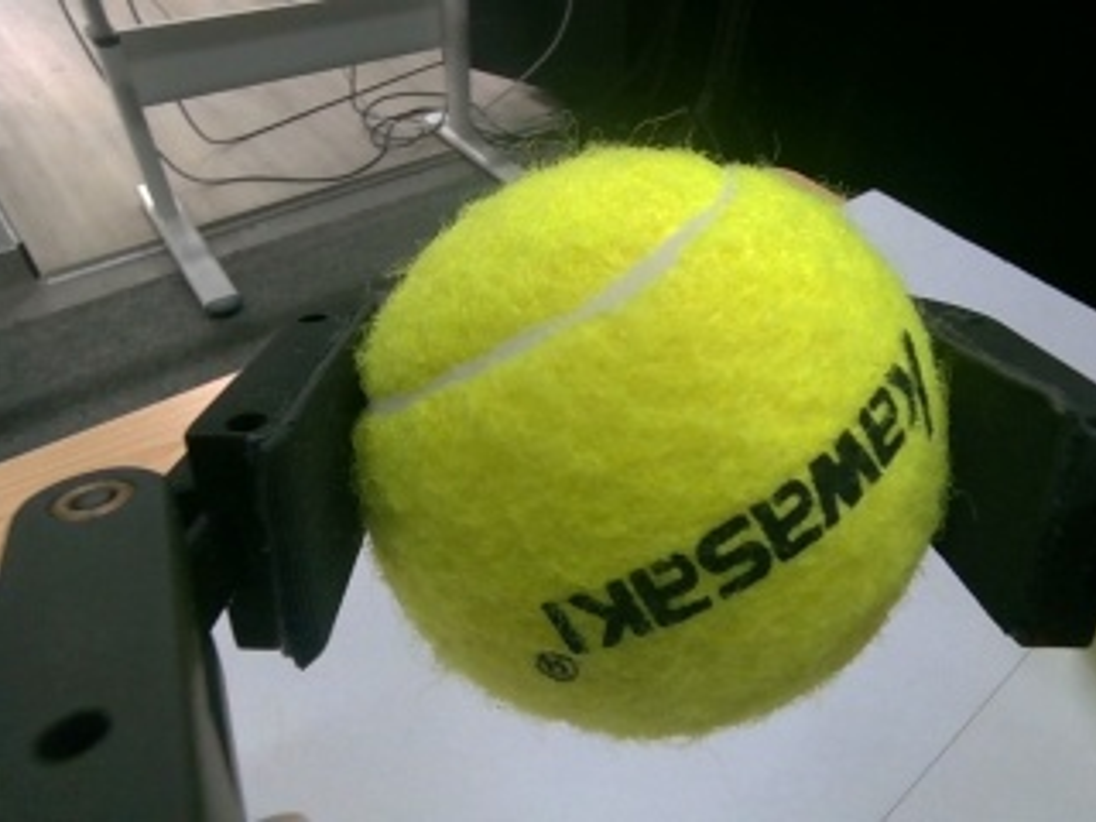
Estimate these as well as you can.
1. Does the tennis ball stretch wider than 10 cm? (yes/no)
No.
